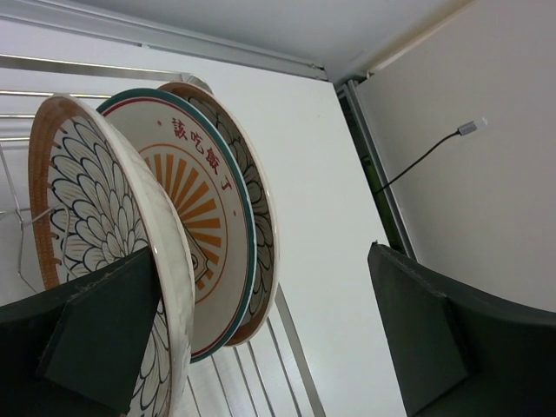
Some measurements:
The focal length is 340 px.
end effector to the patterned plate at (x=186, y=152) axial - 10 centimeters.
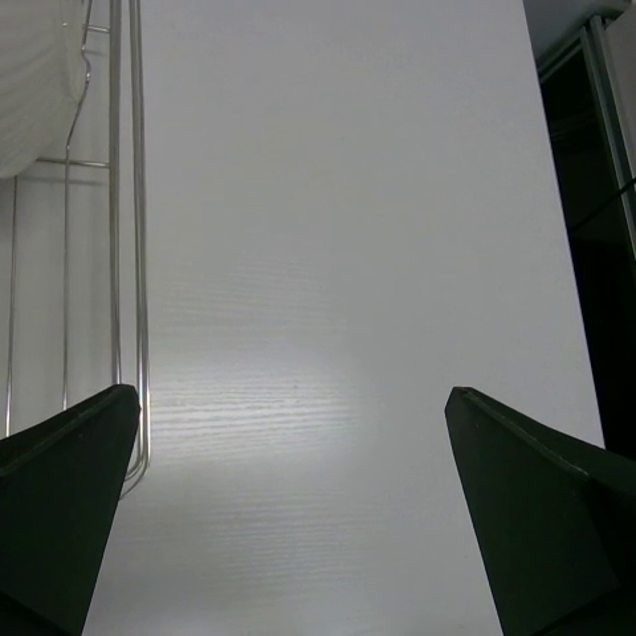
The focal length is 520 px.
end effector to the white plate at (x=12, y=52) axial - 15 centimeters.
